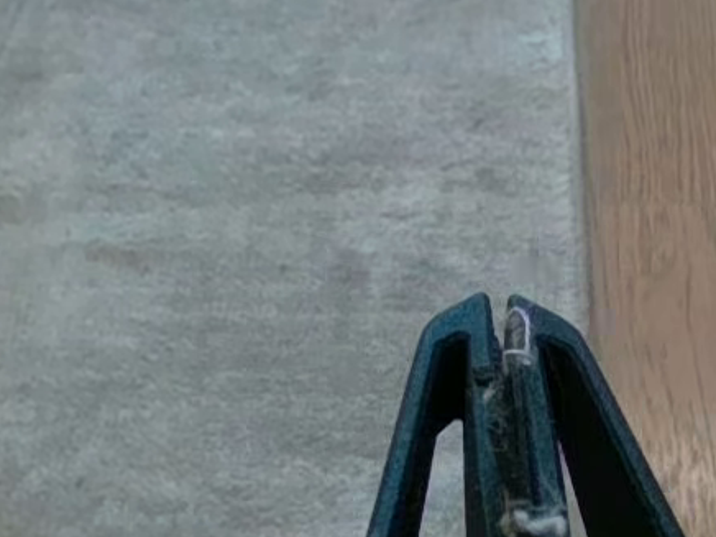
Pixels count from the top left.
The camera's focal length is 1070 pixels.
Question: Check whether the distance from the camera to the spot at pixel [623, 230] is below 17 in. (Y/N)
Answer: N

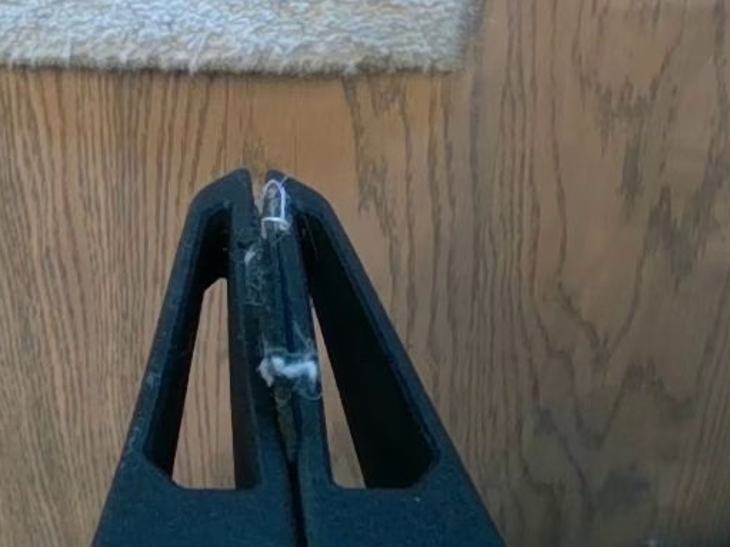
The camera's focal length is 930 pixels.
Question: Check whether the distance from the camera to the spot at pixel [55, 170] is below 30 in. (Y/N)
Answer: Y

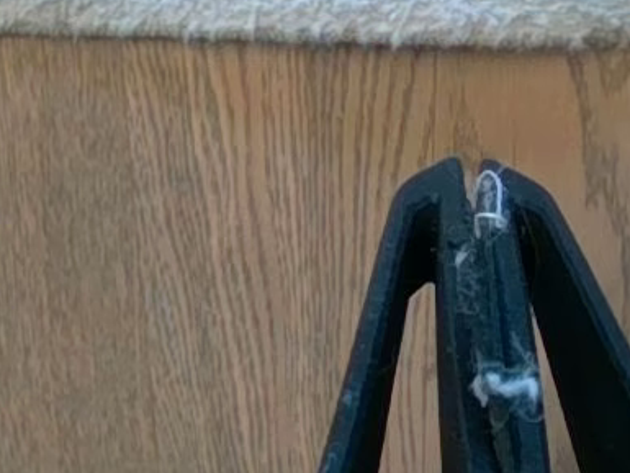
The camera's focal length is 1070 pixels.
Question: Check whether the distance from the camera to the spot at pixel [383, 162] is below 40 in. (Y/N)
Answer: Y

